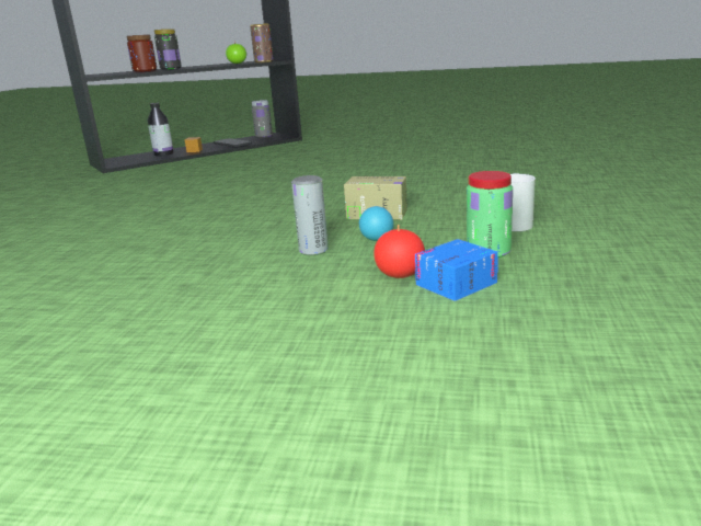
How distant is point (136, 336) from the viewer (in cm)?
80.5

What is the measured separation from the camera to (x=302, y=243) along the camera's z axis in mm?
1041

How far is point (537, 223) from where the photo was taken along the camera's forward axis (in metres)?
1.134

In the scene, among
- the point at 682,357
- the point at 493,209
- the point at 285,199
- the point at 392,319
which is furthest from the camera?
the point at 285,199

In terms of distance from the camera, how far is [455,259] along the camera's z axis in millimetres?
850

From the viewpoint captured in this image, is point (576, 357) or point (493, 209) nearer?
point (576, 357)

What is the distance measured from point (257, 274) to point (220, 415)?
1.272ft

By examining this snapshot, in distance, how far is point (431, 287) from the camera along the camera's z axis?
0.872 m

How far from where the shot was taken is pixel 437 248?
2.942ft

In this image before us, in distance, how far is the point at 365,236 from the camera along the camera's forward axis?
3.552 feet

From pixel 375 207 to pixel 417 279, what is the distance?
23.0 cm

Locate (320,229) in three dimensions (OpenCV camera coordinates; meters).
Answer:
(-0.052, -0.058, 1.032)

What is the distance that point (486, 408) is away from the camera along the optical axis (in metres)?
0.600

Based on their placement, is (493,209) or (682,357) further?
(493,209)

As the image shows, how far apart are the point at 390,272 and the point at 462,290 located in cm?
12.0

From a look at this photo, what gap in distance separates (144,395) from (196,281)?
0.327 m

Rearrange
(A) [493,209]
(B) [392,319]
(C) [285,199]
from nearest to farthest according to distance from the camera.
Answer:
(B) [392,319], (A) [493,209], (C) [285,199]

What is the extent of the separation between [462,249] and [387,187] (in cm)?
34.7

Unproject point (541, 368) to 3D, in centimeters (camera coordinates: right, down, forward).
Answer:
(21.6, 11.9, 66.0)

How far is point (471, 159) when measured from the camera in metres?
1.702

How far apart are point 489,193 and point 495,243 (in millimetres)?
86

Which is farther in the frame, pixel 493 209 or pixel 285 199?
pixel 285 199

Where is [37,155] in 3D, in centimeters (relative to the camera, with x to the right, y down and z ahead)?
(-115.4, -39.9, 223.4)
